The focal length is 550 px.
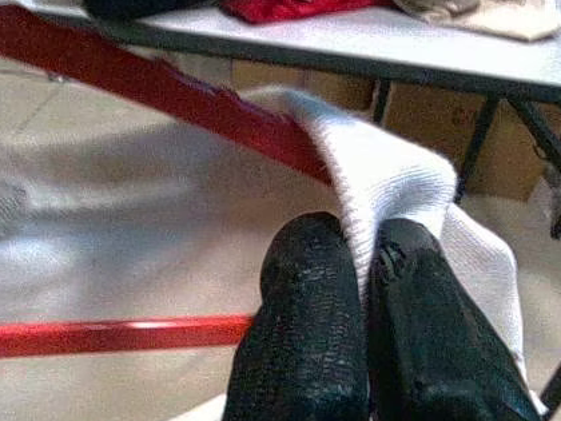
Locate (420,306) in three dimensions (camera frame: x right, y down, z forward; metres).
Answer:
(0.017, 0.012, 0.068)

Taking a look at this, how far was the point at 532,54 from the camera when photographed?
0.536 m

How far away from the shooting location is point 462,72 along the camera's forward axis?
476mm

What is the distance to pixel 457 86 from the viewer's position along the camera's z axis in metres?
0.485

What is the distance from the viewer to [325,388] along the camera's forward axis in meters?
0.057

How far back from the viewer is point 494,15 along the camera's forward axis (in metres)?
0.557

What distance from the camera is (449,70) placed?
47.3cm

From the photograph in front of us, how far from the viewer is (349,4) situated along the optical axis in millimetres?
547

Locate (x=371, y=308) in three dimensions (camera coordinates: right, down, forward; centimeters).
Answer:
(1.3, 1.3, 7.5)

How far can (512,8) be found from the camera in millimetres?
564

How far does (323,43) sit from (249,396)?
436 mm

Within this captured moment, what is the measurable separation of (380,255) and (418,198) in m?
0.023

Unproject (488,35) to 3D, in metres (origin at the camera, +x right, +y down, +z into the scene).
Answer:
(0.218, -0.184, 0.556)

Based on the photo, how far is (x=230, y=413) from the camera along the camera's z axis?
6.3 centimetres
